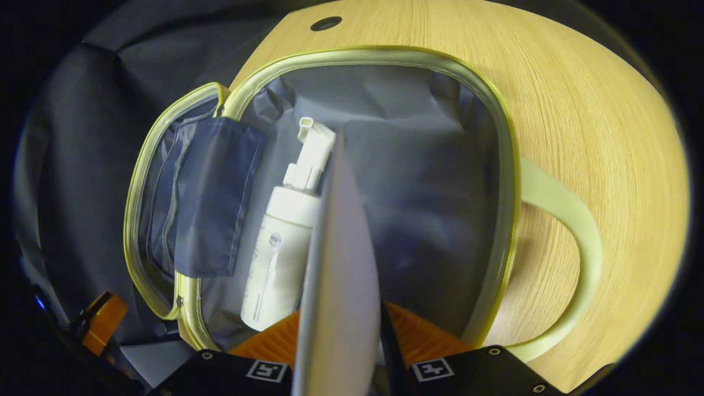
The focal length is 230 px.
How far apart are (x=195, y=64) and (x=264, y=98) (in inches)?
17.89

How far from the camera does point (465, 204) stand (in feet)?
0.510

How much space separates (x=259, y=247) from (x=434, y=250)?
0.420 feet

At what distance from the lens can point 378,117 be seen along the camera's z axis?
191 mm

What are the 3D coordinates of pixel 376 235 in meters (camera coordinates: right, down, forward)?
(0.019, 0.033, 0.179)

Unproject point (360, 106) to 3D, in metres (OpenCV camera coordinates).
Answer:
(0.008, -0.092, 0.188)

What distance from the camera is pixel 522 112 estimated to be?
152mm

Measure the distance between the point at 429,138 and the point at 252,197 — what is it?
161mm

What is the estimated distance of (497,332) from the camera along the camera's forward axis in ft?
0.427

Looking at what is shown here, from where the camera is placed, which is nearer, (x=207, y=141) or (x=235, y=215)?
(x=207, y=141)

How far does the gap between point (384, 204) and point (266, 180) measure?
0.107 meters

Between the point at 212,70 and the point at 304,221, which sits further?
the point at 212,70

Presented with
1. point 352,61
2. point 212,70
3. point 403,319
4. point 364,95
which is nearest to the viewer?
point 403,319

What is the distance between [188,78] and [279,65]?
47.0cm

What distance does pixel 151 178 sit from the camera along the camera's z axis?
0.785ft

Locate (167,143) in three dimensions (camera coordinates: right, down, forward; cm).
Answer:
(-27.4, -9.7, 24.8)

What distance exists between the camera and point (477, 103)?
0.376ft

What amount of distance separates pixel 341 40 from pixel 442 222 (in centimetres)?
28.7

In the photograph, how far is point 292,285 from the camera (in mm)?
149

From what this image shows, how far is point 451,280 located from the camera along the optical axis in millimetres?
148

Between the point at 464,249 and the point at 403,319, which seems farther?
the point at 464,249

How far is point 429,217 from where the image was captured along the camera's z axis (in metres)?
0.166

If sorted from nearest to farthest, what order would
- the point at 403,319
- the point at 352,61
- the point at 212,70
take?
1. the point at 403,319
2. the point at 352,61
3. the point at 212,70
